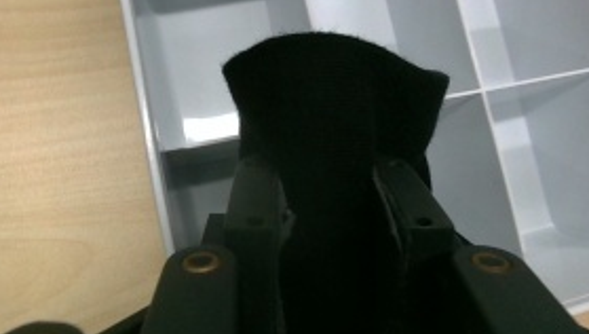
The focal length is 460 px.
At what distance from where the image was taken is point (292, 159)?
9.6cm

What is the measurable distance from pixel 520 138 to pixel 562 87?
0.036m

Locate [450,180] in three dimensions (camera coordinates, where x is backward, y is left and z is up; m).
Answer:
(-0.209, -0.070, -0.006)

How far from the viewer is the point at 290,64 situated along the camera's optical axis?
9.2 centimetres

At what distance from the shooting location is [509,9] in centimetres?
23.8

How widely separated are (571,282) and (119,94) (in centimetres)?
19.5

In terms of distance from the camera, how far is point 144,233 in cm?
19.7

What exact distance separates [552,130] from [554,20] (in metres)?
0.052

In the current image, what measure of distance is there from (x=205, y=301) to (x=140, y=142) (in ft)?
0.499

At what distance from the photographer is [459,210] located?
0.680 feet

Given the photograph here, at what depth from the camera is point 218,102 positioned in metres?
0.208

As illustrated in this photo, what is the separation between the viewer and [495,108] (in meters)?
0.240

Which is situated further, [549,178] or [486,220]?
[549,178]

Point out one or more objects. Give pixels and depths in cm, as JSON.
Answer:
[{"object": "black cloth", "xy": [334, 130], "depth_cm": 9.5}]

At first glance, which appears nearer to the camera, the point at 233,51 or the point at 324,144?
the point at 324,144

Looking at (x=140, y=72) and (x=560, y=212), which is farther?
(x=560, y=212)

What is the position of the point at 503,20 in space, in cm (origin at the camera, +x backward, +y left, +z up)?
(-24.4, -11.0, 7.7)

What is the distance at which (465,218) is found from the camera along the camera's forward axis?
204 mm
